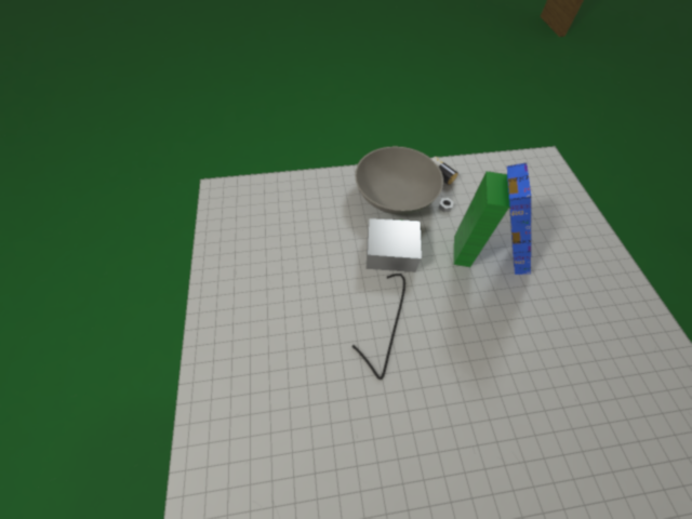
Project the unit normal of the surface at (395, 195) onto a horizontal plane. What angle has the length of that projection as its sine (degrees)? About 0 deg.
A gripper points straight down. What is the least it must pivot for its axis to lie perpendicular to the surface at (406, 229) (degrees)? About 0 deg.
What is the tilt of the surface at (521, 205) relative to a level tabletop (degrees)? About 90 deg.
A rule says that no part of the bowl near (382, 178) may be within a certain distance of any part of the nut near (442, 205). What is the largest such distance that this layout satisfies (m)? About 0.023 m.
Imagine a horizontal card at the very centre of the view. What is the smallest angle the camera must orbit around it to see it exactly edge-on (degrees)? About 58 deg.
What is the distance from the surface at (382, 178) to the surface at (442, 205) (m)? About 0.144 m.
